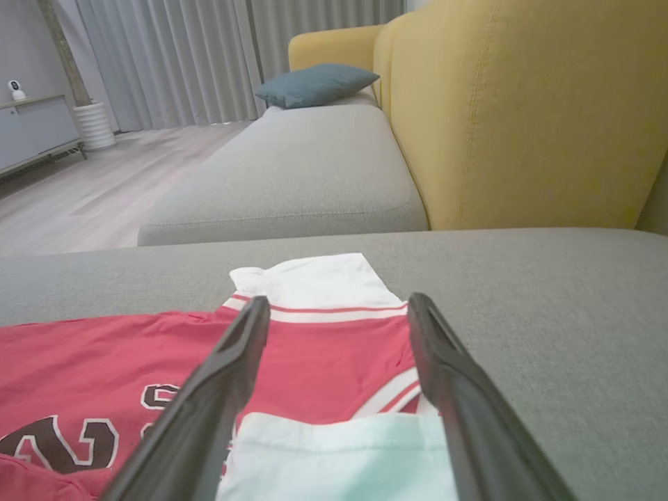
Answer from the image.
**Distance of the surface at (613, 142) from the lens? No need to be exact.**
around 47 centimeters

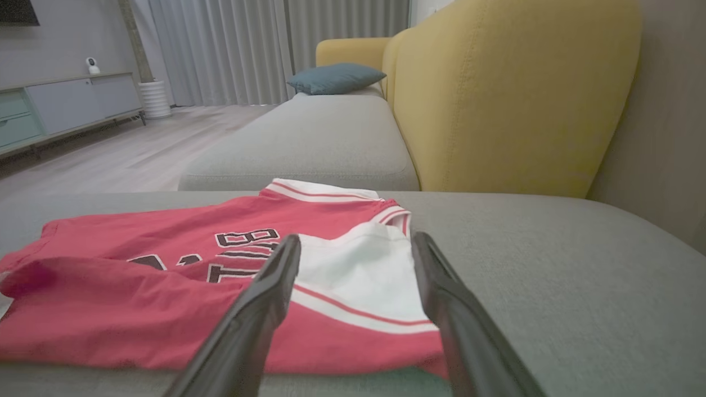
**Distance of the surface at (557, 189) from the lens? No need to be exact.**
around 52 centimeters

